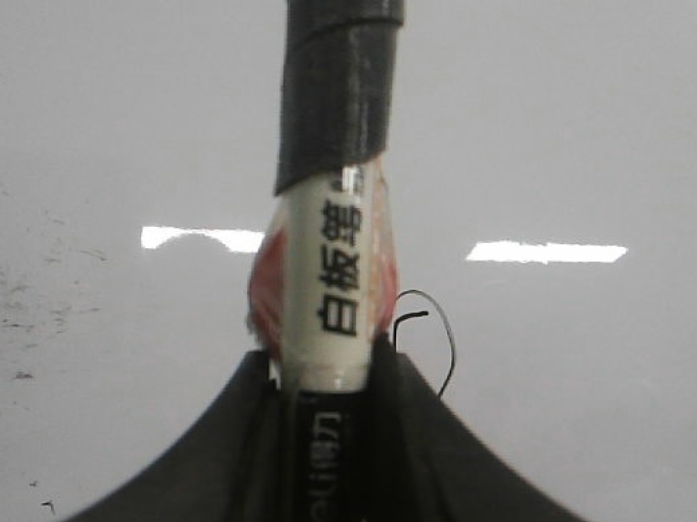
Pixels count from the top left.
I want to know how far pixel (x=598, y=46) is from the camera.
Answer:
Approx. 0.428 meters
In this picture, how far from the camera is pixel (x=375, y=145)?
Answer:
Approx. 0.110 meters
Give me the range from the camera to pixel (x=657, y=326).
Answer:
Approx. 0.442 meters
